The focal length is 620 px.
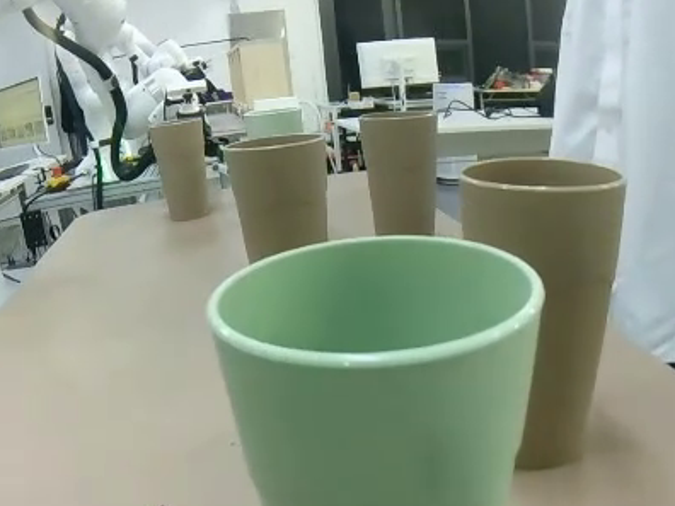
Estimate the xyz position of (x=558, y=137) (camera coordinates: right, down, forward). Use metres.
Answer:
(0.280, -0.152, 0.743)

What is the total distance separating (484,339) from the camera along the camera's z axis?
0.419 ft

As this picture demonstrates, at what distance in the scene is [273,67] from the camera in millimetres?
2468

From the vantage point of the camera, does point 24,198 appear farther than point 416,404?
Yes

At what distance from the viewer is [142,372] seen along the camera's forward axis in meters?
0.482

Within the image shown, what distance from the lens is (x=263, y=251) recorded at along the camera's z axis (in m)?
0.524

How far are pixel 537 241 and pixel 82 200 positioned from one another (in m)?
2.404

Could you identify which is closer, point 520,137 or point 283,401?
point 283,401

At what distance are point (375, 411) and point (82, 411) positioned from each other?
0.368 metres

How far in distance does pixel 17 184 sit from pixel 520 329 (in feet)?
8.880

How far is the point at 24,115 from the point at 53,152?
515mm

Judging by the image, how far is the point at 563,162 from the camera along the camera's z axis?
33.4 cm

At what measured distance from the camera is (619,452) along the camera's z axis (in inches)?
12.91

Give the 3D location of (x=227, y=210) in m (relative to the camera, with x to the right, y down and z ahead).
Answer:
(-0.184, -0.074, 1.026)

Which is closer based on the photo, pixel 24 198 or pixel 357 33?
pixel 24 198

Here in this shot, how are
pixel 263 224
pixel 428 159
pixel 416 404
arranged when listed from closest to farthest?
pixel 416 404 < pixel 263 224 < pixel 428 159

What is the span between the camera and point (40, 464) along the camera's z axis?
1.174ft

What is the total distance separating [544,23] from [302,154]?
20.093 ft

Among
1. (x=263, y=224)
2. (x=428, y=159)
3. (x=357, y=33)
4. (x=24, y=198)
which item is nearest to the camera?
(x=263, y=224)

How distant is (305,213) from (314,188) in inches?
0.89

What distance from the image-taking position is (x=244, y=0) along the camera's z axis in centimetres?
537.0

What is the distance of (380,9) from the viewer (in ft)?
18.147

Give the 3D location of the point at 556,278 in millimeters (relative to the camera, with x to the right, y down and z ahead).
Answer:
(103, 10, 278)
